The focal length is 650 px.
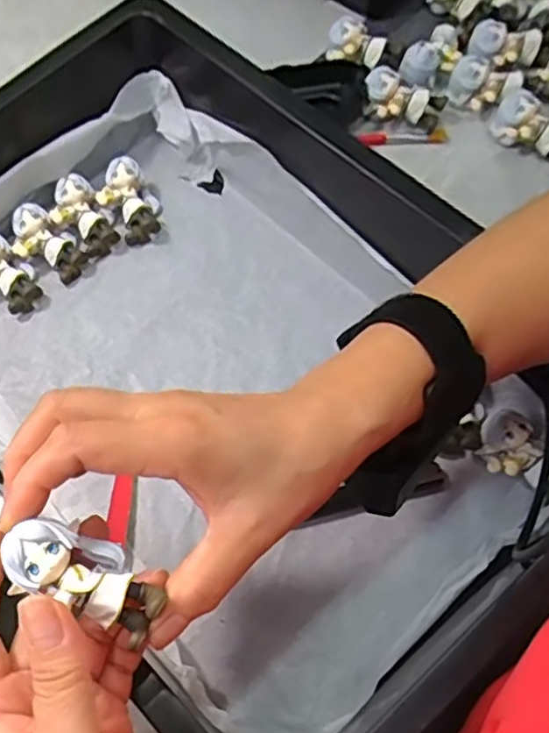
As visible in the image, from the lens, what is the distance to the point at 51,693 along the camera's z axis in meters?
0.181

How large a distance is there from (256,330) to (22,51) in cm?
33.0

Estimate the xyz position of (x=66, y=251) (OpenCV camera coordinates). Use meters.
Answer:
(-0.149, -0.077, 0.475)

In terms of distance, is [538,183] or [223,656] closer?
[223,656]

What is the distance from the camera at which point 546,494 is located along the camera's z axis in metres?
0.403

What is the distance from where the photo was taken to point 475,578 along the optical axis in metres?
0.358

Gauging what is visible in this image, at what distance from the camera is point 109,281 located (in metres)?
0.480

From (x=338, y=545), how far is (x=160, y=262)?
0.242 m

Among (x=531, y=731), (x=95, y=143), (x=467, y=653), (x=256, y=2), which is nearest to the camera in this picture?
(x=531, y=731)

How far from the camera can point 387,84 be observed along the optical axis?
0.530m

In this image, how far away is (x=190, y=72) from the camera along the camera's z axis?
0.490 meters

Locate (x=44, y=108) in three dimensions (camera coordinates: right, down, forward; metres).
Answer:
(-0.170, -0.180, 0.508)

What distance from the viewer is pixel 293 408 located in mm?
272

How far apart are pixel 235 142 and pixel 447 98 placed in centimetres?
15.9

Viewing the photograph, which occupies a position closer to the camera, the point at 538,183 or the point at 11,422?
the point at 11,422

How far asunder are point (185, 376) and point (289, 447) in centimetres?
20.2

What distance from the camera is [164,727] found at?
0.833ft

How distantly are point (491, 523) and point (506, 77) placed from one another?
311 millimetres

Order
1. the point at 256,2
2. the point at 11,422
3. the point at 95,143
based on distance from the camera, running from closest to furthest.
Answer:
1. the point at 11,422
2. the point at 95,143
3. the point at 256,2

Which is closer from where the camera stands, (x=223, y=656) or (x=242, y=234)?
(x=223, y=656)

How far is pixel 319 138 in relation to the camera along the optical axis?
0.433 meters

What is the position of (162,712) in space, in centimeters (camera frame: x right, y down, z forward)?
(-4.9, 15.1, 25.6)

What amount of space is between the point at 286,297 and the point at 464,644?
0.273 meters
